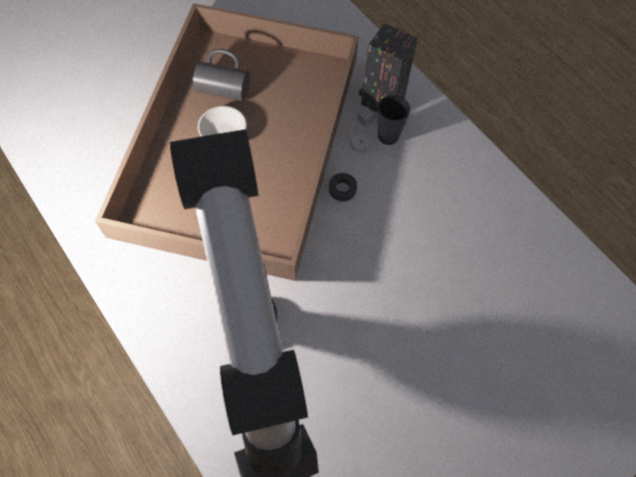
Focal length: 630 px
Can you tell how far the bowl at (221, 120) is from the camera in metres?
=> 1.41 m
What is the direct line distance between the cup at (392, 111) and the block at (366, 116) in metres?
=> 0.06 m
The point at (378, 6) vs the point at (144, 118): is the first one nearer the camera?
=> no
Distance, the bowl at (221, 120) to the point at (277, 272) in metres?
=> 0.40 m
